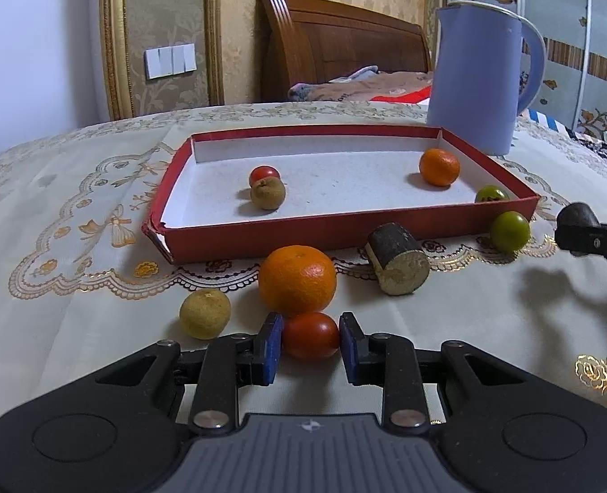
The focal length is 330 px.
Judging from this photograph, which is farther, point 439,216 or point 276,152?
point 276,152

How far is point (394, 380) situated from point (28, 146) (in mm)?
786

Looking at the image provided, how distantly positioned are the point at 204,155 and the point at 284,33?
39.49 inches

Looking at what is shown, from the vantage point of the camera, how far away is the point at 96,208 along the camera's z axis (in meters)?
0.290

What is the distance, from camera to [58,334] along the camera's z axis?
160 mm

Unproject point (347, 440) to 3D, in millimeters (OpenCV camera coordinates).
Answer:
(8, 36, 55)

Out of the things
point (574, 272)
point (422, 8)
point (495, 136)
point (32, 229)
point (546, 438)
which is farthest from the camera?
point (422, 8)

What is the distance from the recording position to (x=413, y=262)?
192mm

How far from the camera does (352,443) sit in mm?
54

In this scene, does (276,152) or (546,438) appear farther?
(276,152)

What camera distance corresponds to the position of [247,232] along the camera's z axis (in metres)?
0.208

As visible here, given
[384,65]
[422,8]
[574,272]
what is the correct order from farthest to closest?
[422,8]
[384,65]
[574,272]

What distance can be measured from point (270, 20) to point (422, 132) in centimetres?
99.9

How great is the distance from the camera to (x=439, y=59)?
1.438 feet

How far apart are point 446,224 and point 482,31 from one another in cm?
34.1

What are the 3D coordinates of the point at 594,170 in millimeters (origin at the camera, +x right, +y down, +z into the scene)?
(550, -140, 443)

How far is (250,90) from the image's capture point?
1189mm

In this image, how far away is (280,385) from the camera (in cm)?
15.2

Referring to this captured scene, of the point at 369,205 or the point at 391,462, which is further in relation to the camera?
the point at 369,205

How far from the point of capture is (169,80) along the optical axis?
2.856 feet

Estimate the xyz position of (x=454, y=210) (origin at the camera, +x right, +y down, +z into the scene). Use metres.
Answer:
(0.112, -0.026, 0.232)

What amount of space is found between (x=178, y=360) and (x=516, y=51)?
21.81 inches

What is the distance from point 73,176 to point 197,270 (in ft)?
0.945
